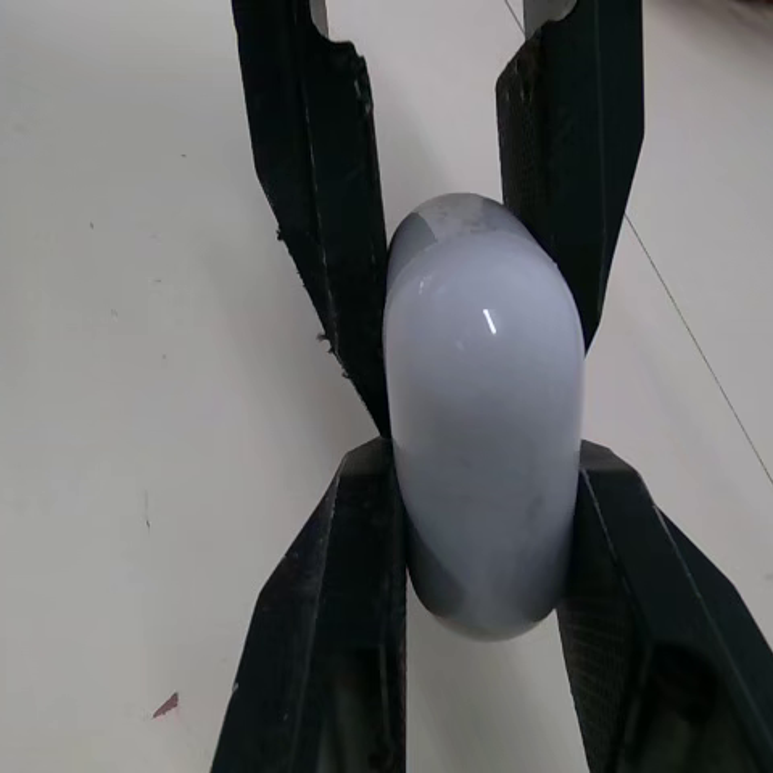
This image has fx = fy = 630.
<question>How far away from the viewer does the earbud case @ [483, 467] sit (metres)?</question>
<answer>0.07 metres</answer>
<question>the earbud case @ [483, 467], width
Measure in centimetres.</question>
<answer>2 centimetres</answer>
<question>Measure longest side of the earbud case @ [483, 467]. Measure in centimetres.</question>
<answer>5 centimetres</answer>
